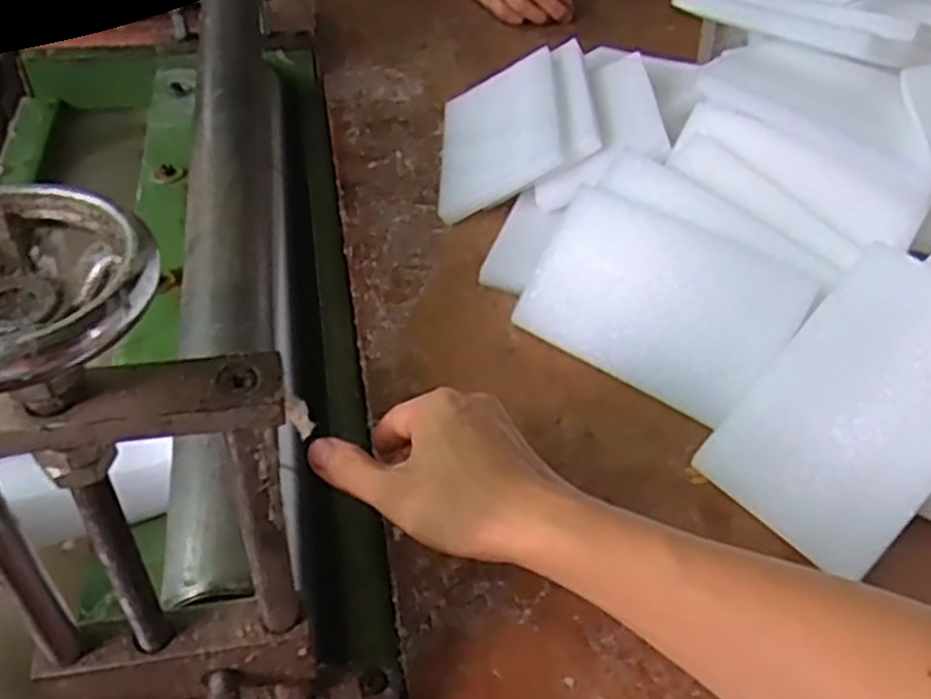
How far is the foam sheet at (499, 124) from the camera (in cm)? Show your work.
Opposite edges: (547, 46), (446, 223)
Actual span: about 17.3 cm
Apparent span = sqrt((547 - 446)^2 + (223 - 46)^2) = 204 px
Focal length: about 820 px
Distance = focal length * actual span / apparent span = 820 * 17.3 / 204 = 69.5 cm
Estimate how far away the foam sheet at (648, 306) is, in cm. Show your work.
Opposite edges: (551, 238), (773, 357)
Actual span: about 16.6 cm
Apparent span = sqrt((773 - 551)^2 + (357 - 238)^2) = 252 px
Distance = focal length * actual span / apparent span = 820 * 16.6 / 252 = 54.0 cm
